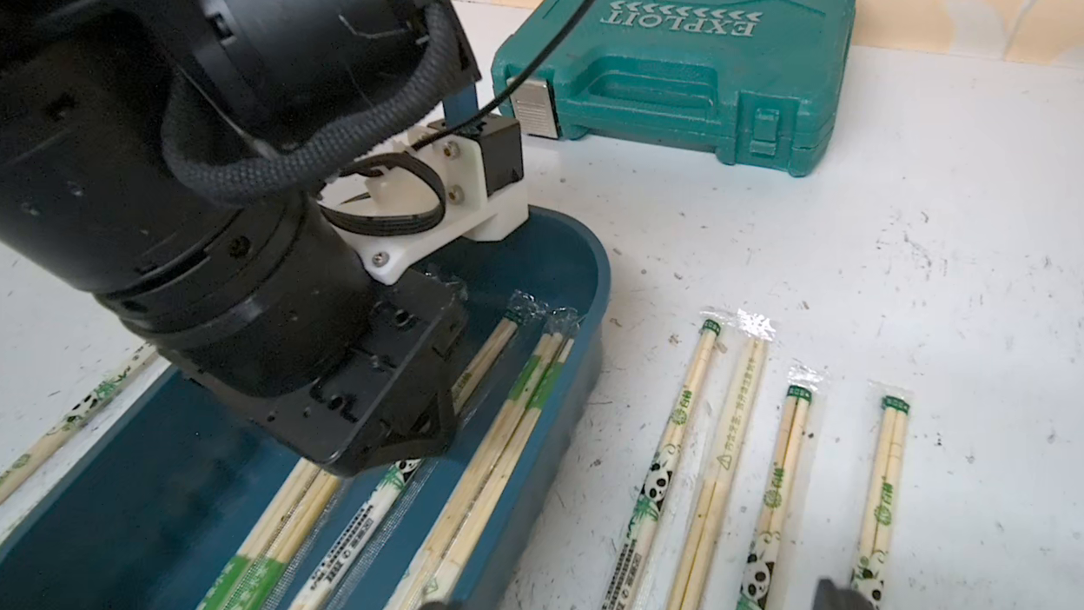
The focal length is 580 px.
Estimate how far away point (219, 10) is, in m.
0.123
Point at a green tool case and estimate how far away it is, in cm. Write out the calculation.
Location: (705, 57)
Edges: (569, 35), (842, 79)
Apparent span = sqrt((842 - 569)^2 + (79 - 35)^2) = 277 px
Real span: about 19.6 cm
Depth = focal length * real span / apparent span = 580 * 19.6 / 277 = 41.0 cm
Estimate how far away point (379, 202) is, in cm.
22.9
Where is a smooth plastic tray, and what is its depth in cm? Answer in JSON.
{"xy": [91, 586], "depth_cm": 22.8}
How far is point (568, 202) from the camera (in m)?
0.403
